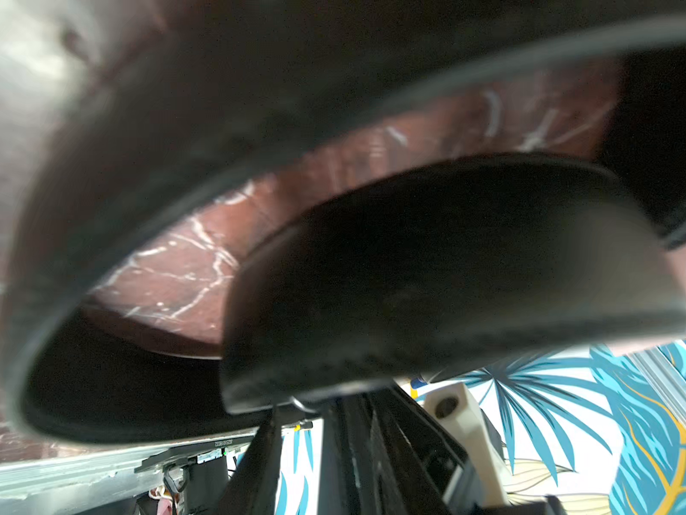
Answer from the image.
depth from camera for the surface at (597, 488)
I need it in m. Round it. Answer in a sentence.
The surface at (597, 488) is at a depth of 0.56 m.
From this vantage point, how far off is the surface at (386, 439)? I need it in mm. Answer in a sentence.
In camera coordinates, the surface at (386, 439) has a depth of 80 mm.
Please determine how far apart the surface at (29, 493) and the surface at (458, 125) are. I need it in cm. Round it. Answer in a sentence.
The direct distance between the surface at (29, 493) and the surface at (458, 125) works out to 47 cm.
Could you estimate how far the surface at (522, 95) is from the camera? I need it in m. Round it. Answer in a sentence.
The z-distance from the camera to the surface at (522, 95) is 0.08 m.
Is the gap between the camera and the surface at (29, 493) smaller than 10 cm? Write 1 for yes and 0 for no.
0
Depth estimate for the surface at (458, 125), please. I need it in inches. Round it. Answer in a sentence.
From the viewpoint of this photo, the surface at (458, 125) is 3 in away.
